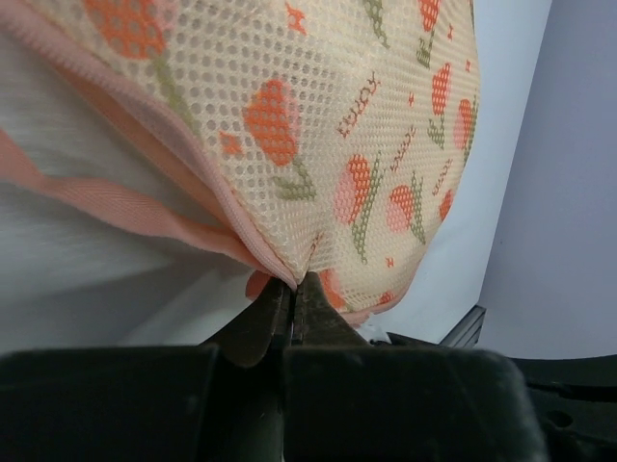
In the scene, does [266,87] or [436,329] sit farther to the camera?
[436,329]

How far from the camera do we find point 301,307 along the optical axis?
3.98 inches

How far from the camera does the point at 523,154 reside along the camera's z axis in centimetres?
55.1

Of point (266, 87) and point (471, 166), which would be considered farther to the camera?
point (471, 166)

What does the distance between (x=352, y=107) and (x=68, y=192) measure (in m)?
0.10

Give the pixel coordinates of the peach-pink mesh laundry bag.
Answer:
(290,58)

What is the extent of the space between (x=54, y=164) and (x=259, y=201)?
0.06m

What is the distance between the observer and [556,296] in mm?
563

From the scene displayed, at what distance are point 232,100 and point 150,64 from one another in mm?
24

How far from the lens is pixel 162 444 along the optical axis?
0.03m

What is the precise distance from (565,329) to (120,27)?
670mm

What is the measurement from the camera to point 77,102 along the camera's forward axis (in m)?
0.10

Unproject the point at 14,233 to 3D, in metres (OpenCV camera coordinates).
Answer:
(-0.076, -0.001, 0.096)

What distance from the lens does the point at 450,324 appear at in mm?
500

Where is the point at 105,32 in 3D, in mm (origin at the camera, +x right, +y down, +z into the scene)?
(-48, -47, 86)

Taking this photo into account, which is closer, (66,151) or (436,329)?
(66,151)

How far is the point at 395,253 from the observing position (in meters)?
0.19

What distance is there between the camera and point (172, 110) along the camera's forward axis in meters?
0.10
